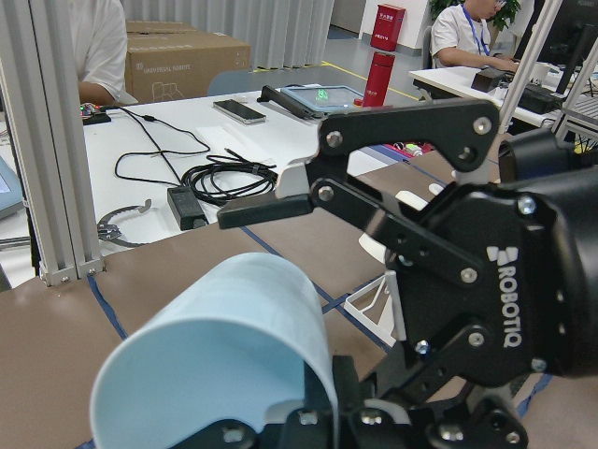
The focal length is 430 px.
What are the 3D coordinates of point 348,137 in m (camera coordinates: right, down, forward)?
(0.016, -0.030, 0.149)

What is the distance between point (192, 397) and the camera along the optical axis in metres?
0.165

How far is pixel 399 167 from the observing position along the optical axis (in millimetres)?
976

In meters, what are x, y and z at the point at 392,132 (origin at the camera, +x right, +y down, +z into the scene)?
(0.031, -0.032, 0.146)

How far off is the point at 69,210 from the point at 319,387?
444 millimetres

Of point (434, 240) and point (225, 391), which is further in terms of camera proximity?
point (225, 391)

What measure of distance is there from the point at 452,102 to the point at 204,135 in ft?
3.445

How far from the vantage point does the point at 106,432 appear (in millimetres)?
135

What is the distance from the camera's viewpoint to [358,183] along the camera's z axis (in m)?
0.167

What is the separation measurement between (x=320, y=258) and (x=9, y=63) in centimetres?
44.6

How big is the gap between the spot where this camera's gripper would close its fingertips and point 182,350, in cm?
6.0

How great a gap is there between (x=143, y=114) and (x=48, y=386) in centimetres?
90.6

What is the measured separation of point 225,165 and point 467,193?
87.2cm

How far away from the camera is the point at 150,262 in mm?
592

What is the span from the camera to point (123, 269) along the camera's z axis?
0.571 metres

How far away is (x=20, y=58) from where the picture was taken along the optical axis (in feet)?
1.242

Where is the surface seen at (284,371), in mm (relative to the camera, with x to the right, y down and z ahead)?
(-7, 63, 187)

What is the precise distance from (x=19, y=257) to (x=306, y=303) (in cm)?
65.7

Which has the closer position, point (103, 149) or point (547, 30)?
point (103, 149)

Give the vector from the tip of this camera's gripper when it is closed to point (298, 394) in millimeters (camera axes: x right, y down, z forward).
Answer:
(-14, 13, 21)

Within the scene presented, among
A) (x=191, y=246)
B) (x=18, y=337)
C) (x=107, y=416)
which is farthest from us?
(x=191, y=246)

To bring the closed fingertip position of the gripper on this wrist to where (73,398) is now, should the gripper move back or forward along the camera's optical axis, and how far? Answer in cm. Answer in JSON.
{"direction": "forward", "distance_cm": 25.7}

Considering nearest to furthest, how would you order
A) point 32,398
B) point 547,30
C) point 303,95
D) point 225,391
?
point 225,391 → point 32,398 → point 547,30 → point 303,95

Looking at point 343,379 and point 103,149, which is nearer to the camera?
point 343,379

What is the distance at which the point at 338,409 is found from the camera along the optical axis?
4.91 inches

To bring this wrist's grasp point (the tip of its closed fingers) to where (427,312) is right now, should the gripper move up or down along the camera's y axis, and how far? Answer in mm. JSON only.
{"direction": "up", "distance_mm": 24}

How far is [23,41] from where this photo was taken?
1.227 ft
